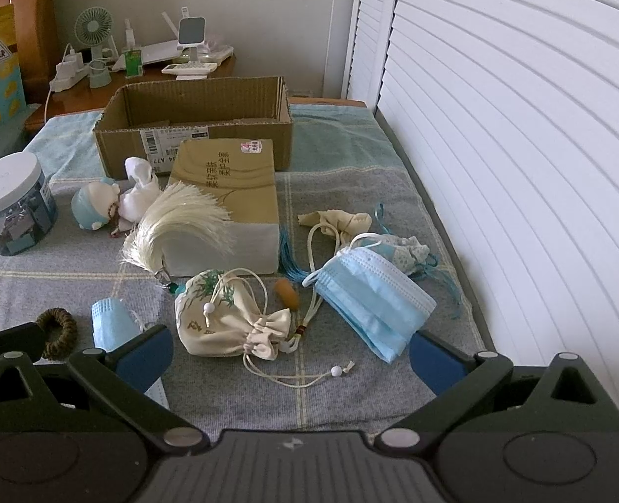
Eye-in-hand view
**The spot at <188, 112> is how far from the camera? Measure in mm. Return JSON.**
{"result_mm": 473}

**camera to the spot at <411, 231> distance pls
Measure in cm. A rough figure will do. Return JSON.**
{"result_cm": 36}

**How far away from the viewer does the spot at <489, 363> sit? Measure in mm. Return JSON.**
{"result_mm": 84}

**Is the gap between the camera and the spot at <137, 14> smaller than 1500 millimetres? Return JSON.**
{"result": true}

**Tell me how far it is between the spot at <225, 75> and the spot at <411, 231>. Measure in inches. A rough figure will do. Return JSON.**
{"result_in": 28}

